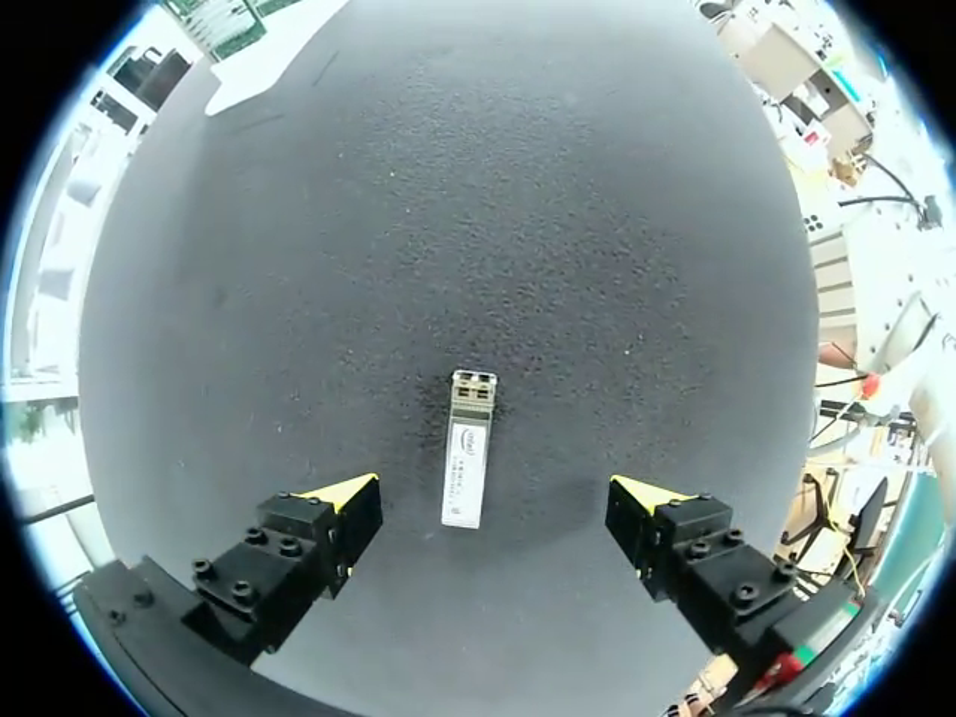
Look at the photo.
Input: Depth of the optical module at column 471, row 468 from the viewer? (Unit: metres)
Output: 0.099 metres.
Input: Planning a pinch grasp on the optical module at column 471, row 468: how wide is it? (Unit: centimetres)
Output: 1.3 centimetres.
